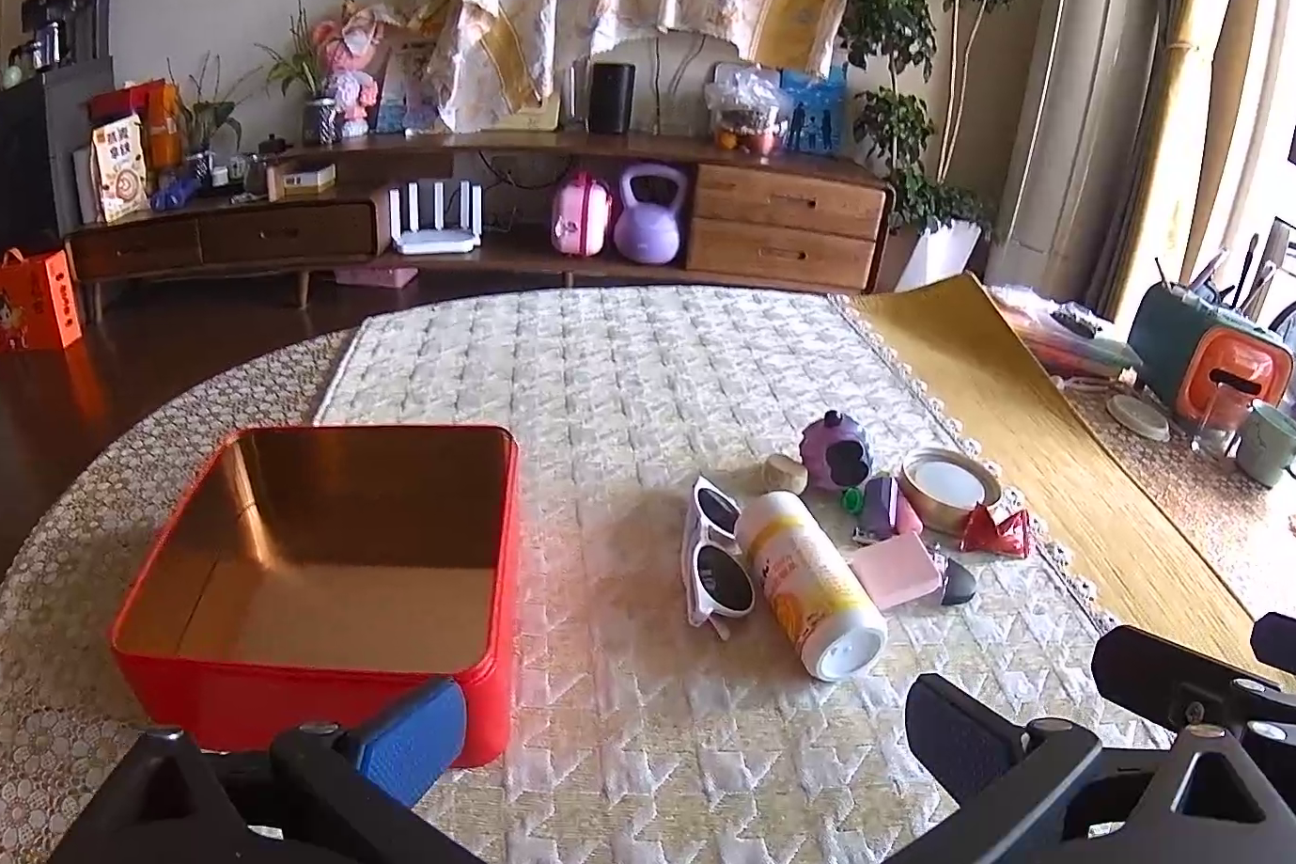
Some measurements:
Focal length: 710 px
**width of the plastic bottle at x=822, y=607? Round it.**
4 cm

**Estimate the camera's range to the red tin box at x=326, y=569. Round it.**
36 cm

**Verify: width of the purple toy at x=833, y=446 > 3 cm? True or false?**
true

